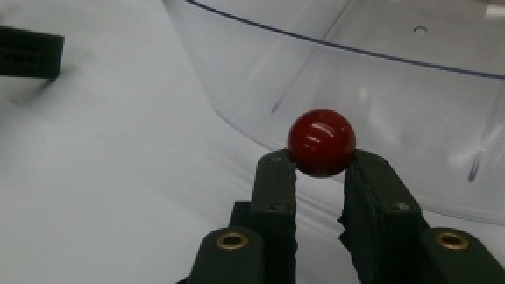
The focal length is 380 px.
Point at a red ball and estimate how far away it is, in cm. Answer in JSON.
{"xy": [321, 142], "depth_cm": 9.3}
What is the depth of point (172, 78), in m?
0.20
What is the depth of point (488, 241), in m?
0.13
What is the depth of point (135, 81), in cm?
20.5
